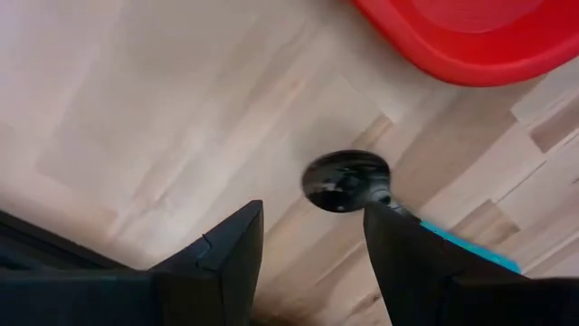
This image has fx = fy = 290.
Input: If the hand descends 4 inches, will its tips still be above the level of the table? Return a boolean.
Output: False.
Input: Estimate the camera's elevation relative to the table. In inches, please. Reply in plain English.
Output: The lens's height over the table is 5.9 inches.
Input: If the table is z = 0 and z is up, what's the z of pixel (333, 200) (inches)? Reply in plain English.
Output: Pixel (333, 200) is 0.6 inches above the table.
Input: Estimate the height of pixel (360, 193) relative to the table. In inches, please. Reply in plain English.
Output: Pixel (360, 193) is 0.6 inches above the table.
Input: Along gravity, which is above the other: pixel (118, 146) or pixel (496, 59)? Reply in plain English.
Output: Of pixel (118, 146) and pixel (496, 59), pixel (496, 59) is higher.
